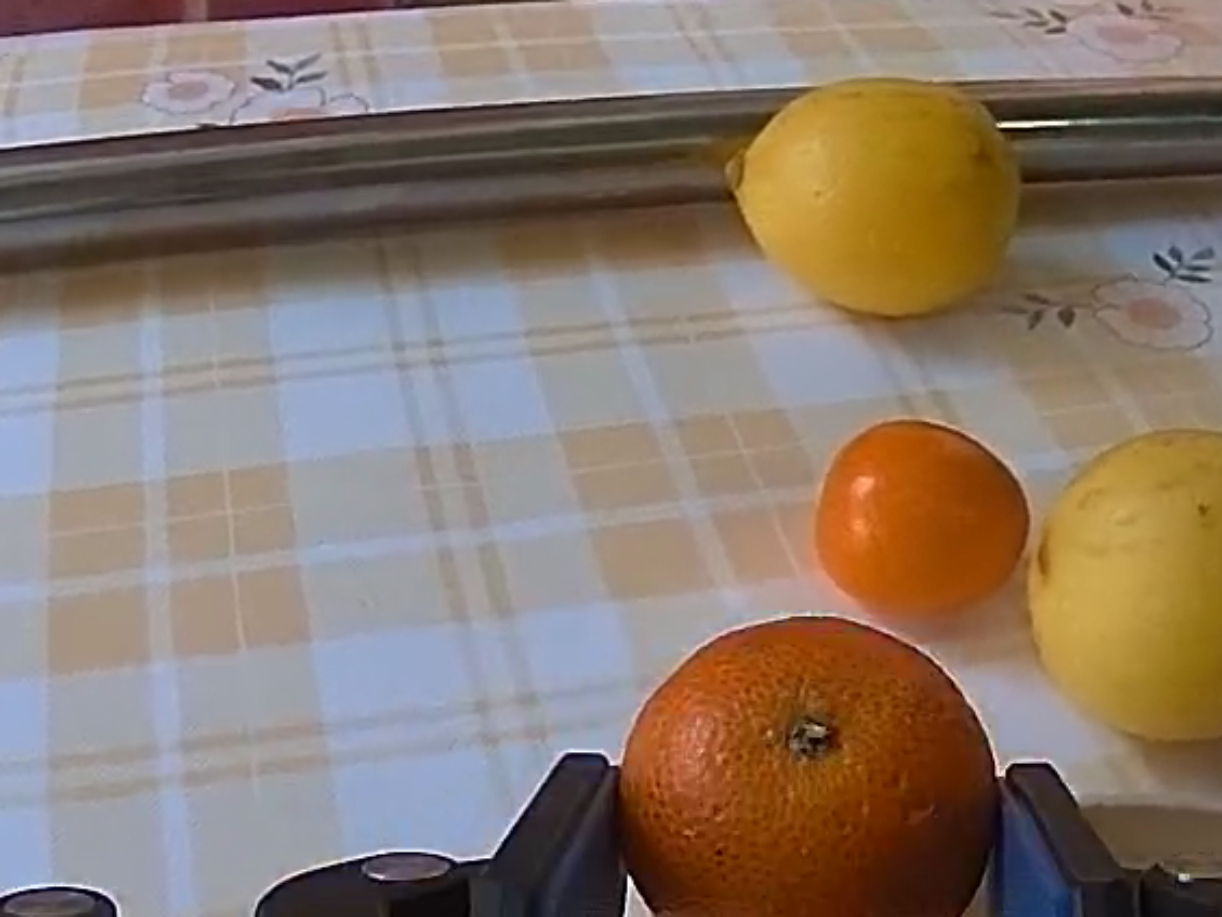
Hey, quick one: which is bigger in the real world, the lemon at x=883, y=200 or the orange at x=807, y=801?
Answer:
The lemon
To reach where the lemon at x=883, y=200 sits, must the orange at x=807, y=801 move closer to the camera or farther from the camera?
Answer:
Farther
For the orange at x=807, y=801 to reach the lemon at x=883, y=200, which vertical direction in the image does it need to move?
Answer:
Up
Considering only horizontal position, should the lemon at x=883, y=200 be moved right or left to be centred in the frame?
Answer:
Left
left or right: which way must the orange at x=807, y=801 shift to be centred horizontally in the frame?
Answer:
Left
